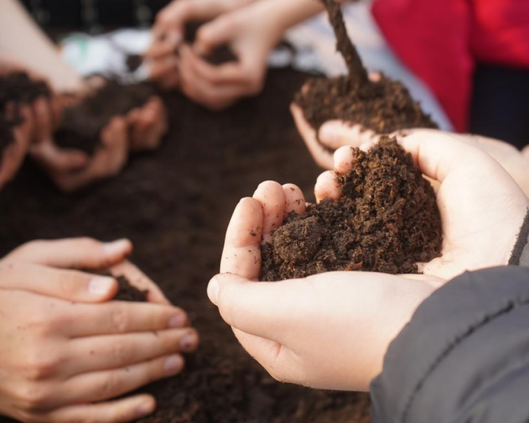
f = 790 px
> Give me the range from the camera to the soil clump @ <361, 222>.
15 in
